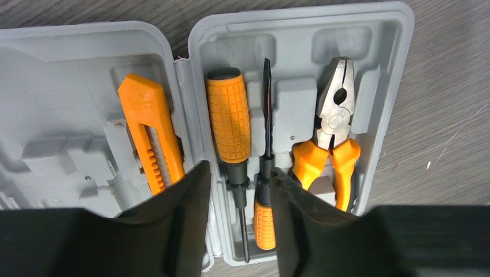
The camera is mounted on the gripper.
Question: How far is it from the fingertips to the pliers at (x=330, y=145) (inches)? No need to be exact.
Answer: 3in.

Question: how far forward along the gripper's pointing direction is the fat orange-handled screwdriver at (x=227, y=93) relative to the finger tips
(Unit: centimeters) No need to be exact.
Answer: 2cm.

